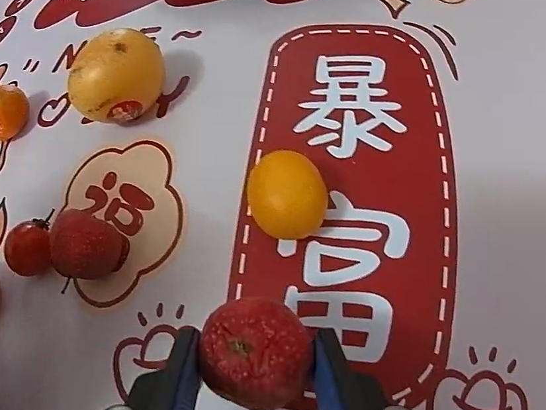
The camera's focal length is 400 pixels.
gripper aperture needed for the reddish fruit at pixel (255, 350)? 3.2 cm
